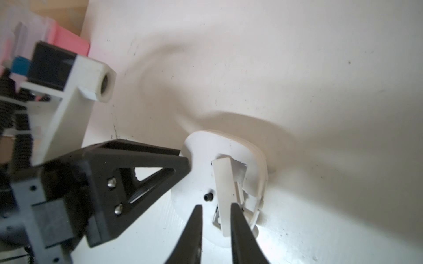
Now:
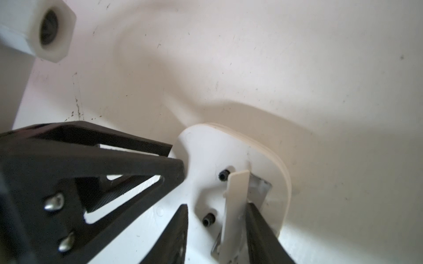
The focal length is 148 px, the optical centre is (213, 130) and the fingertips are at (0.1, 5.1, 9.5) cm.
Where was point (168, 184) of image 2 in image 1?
[179, 174]
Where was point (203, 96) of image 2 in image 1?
[206, 111]
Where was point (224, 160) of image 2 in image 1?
[215, 153]
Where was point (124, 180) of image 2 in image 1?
[149, 178]
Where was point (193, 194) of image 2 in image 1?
[197, 181]
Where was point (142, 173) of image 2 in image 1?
[161, 167]
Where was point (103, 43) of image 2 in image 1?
[132, 81]
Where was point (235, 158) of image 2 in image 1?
[222, 150]
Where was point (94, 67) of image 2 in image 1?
[126, 99]
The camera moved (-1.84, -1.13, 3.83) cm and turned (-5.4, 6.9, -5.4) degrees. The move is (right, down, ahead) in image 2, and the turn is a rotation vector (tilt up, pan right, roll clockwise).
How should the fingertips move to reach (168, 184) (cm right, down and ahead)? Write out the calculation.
Match in image 1: (179, 174)
Lens distortion: small
Without the rotation = (179, 174) rotated by (5.4, -6.9, 5.4) degrees = (157, 156)
Parallax in y = 156 - 184 = -28 px
Pixels from centre = 156 - 130 = 26 px
Depth = (focal length · move down - pixels from centre · move ahead) / parallax = (148 · (-1.13) - 26 · 3.83) / (-28) = (-167.24 - 99.58) / (-28) = -266.82 / (-28) = 9.5 cm
Right of the camera ≈ -2.9 cm
Down from the camera ≈ 3.3 cm
From the fingertips = (right, down, depth) - fingertips = (-2.9, 3.3, 9.5) - (0.1, 5.1, 9.5) = (-3.0, -1.8, 0.0) cm
Is that point where the fingertips would close? maybe
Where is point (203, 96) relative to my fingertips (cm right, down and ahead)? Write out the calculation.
Match in image 1: (206, 111)
Lens distortion: small
Without the rotation = (206, 111) rotated by (5.4, -6.9, 5.4) degrees = (190, 95)
Parallax in x = 190 - 203 = -13 px
Pixels from centre = 190 - 213 = -23 px
Depth = (focal length · move right - pixels from centre · move ahead) / parallax = (148 · (-1.84) - (-23) · 3.83) / (-13) = (-272.32 - (-88.09)) / (-13) = -184.23 / (-13) = 14.2 cm
Right of the camera ≈ -0.9 cm
Down from the camera ≈ -3.0 cm
From the fingertips = (right, down, depth) - fingertips = (-0.9, -3.0, 14.2) - (0.1, 5.1, 9.5) = (-1.0, -8.1, 4.7) cm
Is that point where the fingertips would close? no
